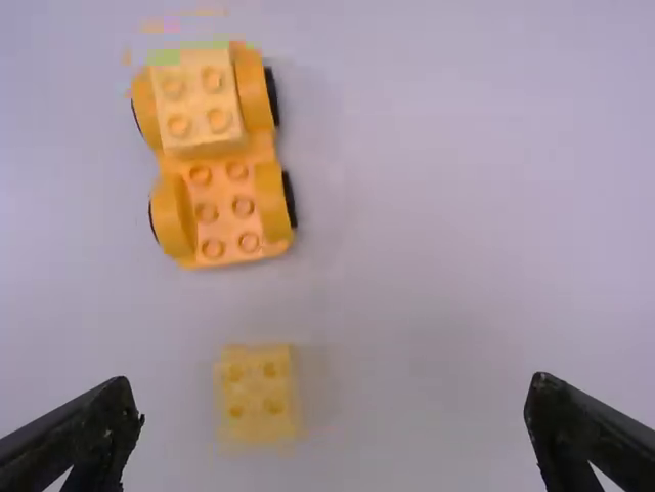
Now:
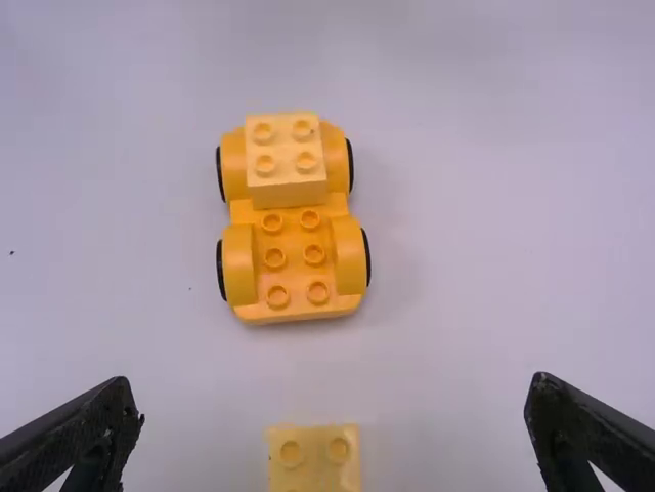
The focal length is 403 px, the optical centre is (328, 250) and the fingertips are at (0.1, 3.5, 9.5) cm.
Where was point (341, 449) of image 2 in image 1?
[273, 371]
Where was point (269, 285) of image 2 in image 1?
[202, 238]
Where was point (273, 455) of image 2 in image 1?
[221, 381]
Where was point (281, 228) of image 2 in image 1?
[208, 179]
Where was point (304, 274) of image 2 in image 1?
[233, 225]
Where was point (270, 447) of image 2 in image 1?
[217, 374]
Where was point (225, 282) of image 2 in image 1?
[160, 240]
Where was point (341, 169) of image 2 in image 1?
[261, 109]
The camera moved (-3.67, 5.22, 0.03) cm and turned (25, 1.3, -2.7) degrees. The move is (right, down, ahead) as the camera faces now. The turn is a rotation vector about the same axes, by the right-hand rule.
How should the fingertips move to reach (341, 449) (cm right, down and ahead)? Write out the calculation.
In image 1: (273, 371)
Lens distortion: small
With the camera's turn undone = (273, 371) rotated by (-25, -1.3, 2.7) degrees = (234, 606)
Shift in y = 606 − 449 = 157 px
Pixels from centre = 606 − 250 = 356 px
Depth = (focal length × move down − pixels from centre × move ahead) / shift = (403 × 5.22 − 356 × 0.03) / 157 = (2103.66 − 10.68) / 157 = 2092.98 / 157 = 13.3 cm
Right of the camera = (x − centre x) × depth / focal length = (341 − 328) × 13.3 / 403 = 0.4 cm
Down from the camera = (y − centre y) × depth / focal length = (449 − 250) × 13.3 / 403 = 6.6 cm
Offset = (right, down, depth) − fingertips = (0.4, 6.6, 13.3) − (0.1, 3.5, 9.5) = (0.3, 3.1, 3.8) cm
Between the fingers? no
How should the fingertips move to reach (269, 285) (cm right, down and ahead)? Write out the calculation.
In image 1: (202, 238)
Lens distortion: small
With the camera's turn undone = (202, 238) rotated by (-25, -1.3, 2.7) degrees = (177, 417)
Shift in y = 417 − 285 = 132 px
Pixels from centre = 417 − 250 = 167 px
Depth = (focal length × move down − pixels from centre × move ahead) / shift = (403 × 5.22 − 167 × 0.03) / 132 = (2103.66 − 5.01) / 132 = 2098.65 / 132 = 15.9 cm
Right of the camera = (x − centre x) × depth / focal length = (269 − 328) × 15.9 / 403 = -2.3 cm
Down from the camera = (y − centre y) × depth / focal length = (285 − 250) × 15.9 / 403 = 1.4 cm
Offset = (right, down, depth) − fingertips = (-2.3, 1.4, 15.9) − (0.1, 3.5, 9.5) = (-2.4, -2.1, 6.4) cm
Between the fingers? no
